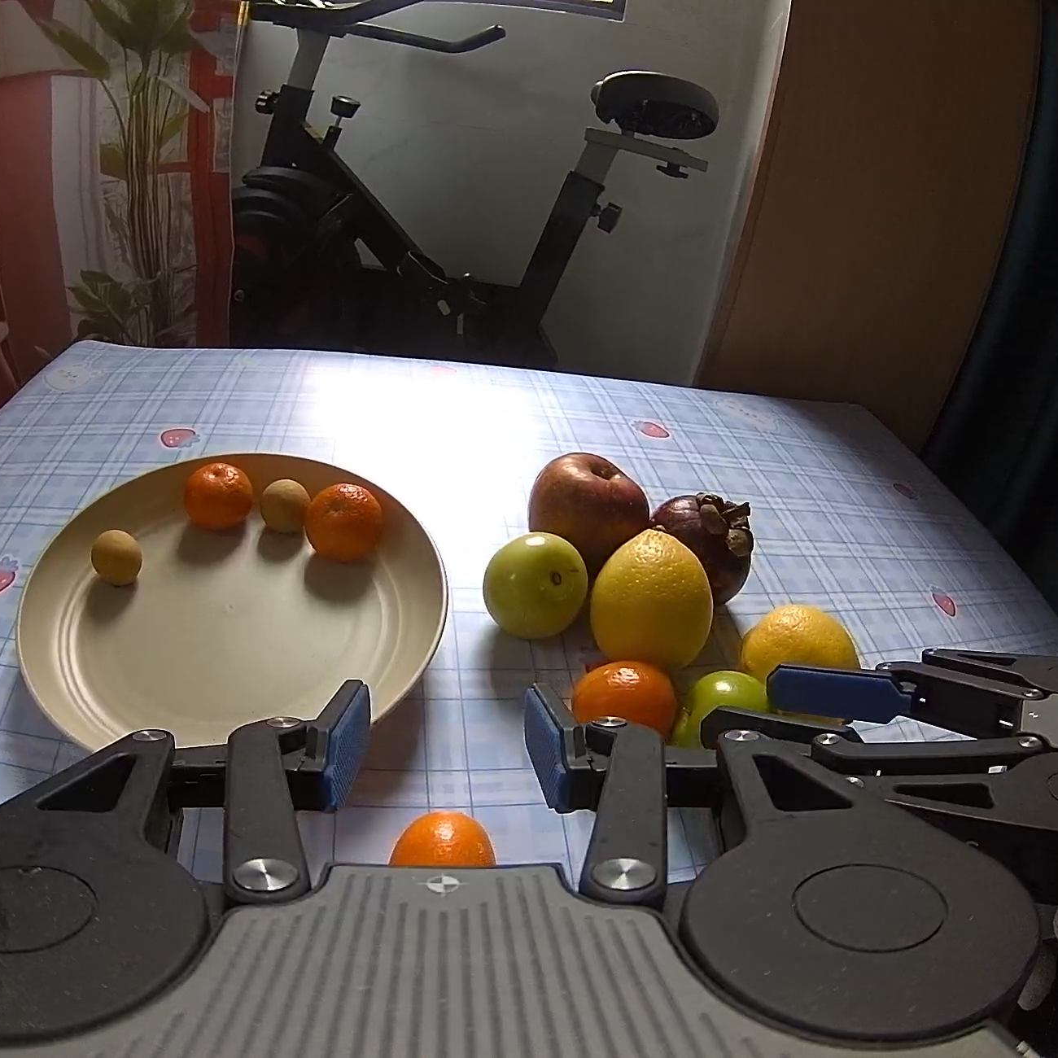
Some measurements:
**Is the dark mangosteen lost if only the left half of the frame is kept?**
Yes

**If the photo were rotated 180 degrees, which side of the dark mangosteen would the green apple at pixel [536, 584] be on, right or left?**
Right

